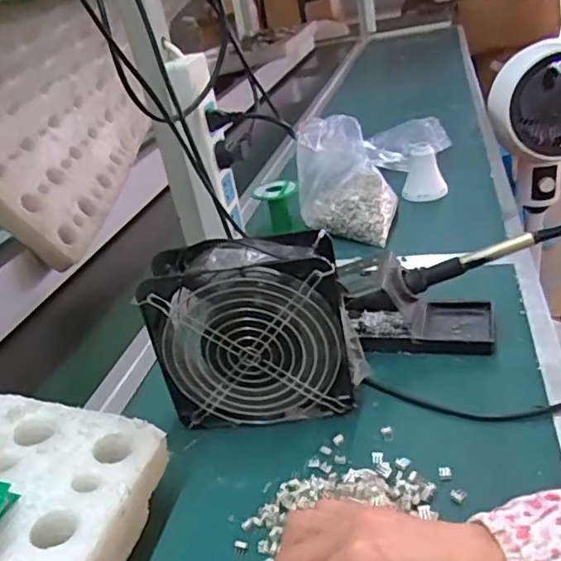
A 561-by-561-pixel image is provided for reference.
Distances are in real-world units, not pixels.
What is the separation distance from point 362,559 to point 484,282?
36.0 centimetres

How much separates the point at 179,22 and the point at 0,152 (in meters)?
1.94

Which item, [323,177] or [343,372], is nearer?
[343,372]

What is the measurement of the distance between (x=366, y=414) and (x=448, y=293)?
0.543 feet

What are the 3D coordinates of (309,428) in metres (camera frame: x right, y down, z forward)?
(0.024, 0.120, 0.460)

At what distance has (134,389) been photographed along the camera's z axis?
1.714 feet

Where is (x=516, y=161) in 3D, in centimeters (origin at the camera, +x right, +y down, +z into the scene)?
(52.5, -26.4, 126.2)

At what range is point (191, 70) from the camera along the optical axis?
584 millimetres

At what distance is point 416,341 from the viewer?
0.52 meters

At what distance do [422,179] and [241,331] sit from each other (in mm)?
483

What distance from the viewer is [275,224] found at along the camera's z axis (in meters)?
0.76

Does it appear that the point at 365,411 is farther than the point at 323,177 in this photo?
No

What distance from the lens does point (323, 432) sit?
17.77 inches

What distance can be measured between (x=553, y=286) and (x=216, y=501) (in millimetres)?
1491

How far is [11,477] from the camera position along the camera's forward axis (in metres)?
0.36

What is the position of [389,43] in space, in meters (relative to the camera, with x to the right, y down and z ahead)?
(0.450, -0.981, 2.347)

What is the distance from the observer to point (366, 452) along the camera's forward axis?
0.43 meters

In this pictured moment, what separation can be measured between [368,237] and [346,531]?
0.47 meters

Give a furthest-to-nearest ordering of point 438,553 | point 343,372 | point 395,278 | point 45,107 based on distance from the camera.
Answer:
point 45,107 → point 395,278 → point 343,372 → point 438,553

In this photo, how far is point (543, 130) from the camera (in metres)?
1.26

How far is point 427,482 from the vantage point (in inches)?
15.44

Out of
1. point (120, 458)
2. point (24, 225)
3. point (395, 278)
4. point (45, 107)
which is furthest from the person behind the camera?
point (45, 107)

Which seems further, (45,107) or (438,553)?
(45,107)
